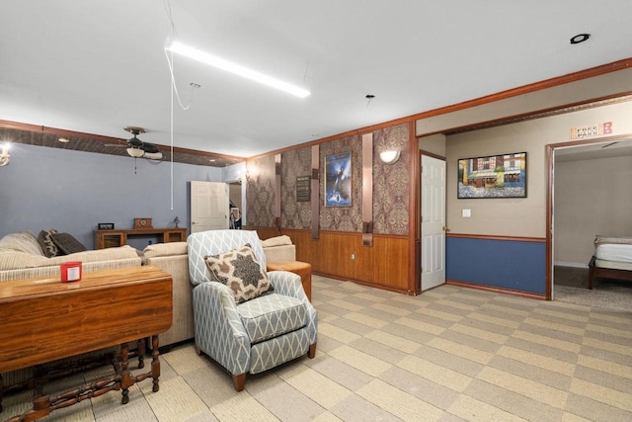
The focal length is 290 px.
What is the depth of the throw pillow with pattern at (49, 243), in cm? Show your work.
Endpoints: (49, 229), (49, 257)
Real span ≈ 34.1 cm
Span in pixels = 257 − 229 = 28 px
Distance from the camera = focal length × real span ÷ span in pixels = 290 × 34.1 ÷ 28 = 353.2 cm
